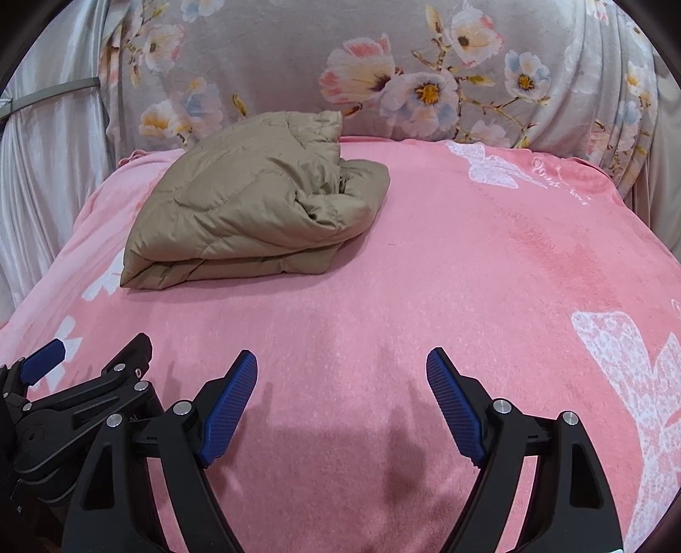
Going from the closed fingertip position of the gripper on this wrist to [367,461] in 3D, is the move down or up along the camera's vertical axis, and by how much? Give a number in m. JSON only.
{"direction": "down", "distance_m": 0.053}

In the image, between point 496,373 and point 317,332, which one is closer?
point 496,373

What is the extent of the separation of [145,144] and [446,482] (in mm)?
968

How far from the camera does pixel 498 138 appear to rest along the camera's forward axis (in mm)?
564

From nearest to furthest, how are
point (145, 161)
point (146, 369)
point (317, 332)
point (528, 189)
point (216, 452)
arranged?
point (216, 452) → point (146, 369) → point (317, 332) → point (528, 189) → point (145, 161)

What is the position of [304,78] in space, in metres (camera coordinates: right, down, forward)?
(-0.087, -0.484, 0.470)

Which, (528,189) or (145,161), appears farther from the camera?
(145,161)

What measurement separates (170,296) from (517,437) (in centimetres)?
28.3

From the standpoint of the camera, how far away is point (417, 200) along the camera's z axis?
0.346 meters

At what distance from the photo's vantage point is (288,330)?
18.7cm

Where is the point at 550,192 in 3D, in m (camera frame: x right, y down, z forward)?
(0.436, -0.195, 0.397)

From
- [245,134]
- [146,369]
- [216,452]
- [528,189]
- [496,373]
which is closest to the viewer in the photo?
[216,452]

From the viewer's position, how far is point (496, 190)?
0.380m

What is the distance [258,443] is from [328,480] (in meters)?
0.044

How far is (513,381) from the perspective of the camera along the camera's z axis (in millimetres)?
135

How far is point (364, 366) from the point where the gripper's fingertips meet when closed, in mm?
35

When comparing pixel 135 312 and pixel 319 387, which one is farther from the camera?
pixel 135 312

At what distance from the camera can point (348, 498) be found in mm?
97

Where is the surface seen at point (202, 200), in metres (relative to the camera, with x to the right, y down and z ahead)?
(-0.116, -0.071, 0.190)

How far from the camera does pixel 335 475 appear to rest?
4.22 inches

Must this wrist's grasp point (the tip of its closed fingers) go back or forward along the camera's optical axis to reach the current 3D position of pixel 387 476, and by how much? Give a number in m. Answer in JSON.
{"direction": "back", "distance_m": 0.024}

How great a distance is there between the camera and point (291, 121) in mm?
319

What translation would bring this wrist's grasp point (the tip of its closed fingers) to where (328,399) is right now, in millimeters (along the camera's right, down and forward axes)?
(-9, 30, 14)

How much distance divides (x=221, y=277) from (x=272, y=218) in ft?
0.287

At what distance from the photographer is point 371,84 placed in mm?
479

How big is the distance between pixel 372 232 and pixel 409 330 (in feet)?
0.461

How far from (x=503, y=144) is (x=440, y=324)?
70.2cm
